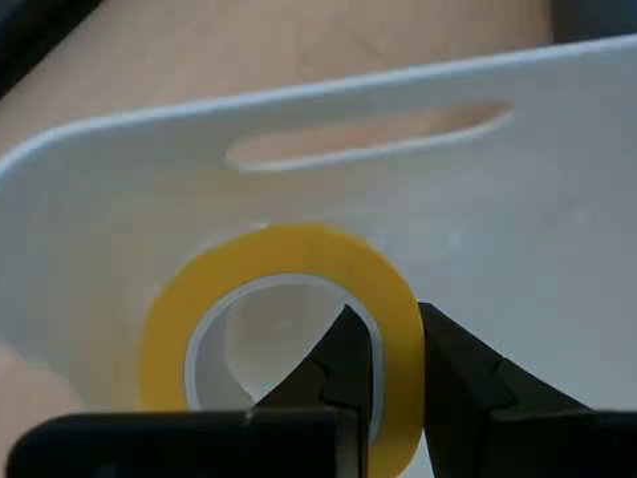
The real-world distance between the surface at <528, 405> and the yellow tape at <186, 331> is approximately 64 mm.
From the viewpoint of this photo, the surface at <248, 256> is 88 mm away.
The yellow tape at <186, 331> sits 89 mm from the camera.
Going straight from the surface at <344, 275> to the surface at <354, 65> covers 86 mm.
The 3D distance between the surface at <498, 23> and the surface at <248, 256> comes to 121 mm.
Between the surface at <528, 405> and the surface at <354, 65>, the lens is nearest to the surface at <528, 405>.
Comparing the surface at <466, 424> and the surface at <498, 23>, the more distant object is the surface at <498, 23>.
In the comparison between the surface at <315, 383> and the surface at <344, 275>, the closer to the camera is the surface at <315, 383>.
